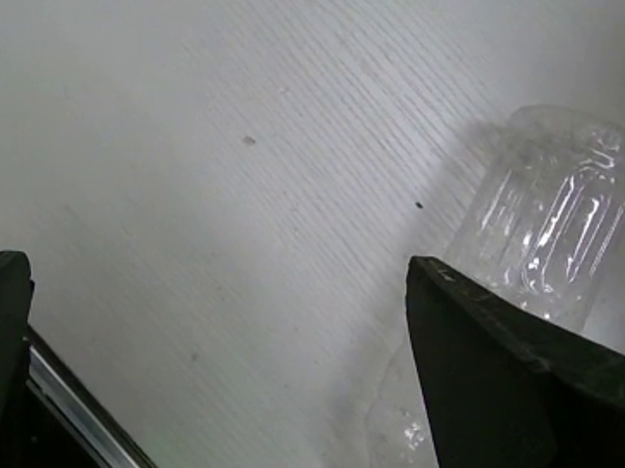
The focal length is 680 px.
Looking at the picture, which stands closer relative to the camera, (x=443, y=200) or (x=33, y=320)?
(x=33, y=320)

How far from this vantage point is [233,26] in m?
0.316

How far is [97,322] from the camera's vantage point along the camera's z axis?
0.310 meters

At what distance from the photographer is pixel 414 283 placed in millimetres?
149

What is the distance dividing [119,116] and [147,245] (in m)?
0.062

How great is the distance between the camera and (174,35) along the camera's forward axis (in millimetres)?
312

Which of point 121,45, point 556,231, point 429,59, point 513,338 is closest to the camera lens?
point 513,338

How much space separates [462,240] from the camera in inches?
12.09

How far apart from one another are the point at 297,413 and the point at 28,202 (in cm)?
16.1

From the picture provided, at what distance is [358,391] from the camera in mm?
330

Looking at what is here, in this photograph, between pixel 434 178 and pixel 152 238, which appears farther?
pixel 434 178

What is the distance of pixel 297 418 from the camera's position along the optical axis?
12.83 inches

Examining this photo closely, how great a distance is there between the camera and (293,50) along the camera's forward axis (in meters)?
0.321

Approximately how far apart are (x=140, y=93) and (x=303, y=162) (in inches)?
3.31

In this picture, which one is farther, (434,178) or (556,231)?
(434,178)

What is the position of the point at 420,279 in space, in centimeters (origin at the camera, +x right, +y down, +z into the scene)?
(2.2, 0.9, 14.2)

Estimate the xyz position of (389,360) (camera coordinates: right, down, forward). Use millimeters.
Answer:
(36, 60, 332)

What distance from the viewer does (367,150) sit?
0.328 m

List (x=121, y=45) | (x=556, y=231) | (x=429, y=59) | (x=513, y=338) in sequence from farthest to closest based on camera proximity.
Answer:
(x=429, y=59) > (x=121, y=45) > (x=556, y=231) > (x=513, y=338)

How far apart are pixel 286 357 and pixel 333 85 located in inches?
5.17

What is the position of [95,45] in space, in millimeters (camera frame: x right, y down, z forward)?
(-102, -89, 306)

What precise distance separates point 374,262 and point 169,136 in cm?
11.4

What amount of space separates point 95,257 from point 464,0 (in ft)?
0.711
